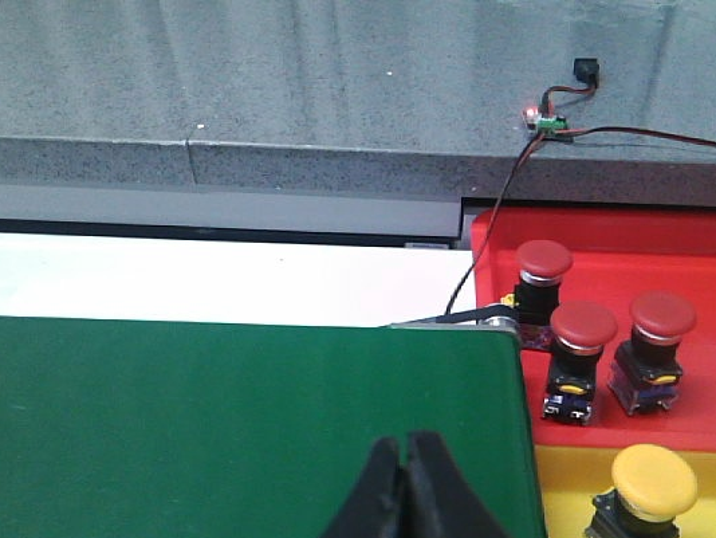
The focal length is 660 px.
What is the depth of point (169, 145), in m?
0.519
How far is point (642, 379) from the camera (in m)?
0.405
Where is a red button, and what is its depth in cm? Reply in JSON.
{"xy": [586, 325], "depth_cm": 38.3}
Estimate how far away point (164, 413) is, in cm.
34.0
